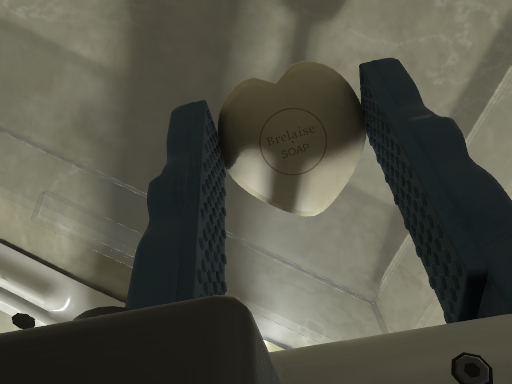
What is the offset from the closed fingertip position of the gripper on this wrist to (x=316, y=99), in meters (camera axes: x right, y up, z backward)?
(0.030, 0.007, 0.009)

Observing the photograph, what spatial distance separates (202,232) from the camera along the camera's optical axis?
0.301ft

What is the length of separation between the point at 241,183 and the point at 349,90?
0.143ft

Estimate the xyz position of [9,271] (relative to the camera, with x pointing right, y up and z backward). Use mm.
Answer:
(-139, -45, -236)

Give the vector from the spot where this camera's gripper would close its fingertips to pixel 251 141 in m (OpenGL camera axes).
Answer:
(0.011, -0.005, 0.005)

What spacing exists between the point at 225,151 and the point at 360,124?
4.2 cm

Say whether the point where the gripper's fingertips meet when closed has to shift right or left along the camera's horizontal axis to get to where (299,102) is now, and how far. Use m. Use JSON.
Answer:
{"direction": "right", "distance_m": 0.025}

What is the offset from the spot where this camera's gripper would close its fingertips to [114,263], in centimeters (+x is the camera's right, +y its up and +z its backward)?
(-6.9, -6.2, -10.7)

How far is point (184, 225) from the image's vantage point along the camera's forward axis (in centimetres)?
9.0

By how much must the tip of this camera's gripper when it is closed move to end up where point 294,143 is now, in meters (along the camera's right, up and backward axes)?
(0.024, -0.006, 0.005)

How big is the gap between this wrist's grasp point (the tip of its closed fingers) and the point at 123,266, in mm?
140

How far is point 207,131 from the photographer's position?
0.118 m

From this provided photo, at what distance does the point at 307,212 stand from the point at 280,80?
4.2cm

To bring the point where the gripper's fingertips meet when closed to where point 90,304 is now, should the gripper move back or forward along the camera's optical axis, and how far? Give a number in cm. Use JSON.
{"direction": "forward", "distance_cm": 11.0}

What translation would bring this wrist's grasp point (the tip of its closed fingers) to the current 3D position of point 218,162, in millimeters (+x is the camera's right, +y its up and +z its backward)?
(1, -12, 11)

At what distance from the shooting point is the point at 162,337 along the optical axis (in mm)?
35

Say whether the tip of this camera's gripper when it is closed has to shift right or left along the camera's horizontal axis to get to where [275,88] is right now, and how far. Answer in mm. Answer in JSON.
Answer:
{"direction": "right", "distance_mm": 18}

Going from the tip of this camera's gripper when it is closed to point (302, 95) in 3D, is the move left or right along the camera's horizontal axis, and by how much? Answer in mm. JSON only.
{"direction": "right", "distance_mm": 26}

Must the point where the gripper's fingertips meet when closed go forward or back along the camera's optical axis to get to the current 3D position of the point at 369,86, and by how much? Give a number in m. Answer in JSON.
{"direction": "back", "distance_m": 0.021}

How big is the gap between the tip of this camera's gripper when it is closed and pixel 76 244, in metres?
0.148
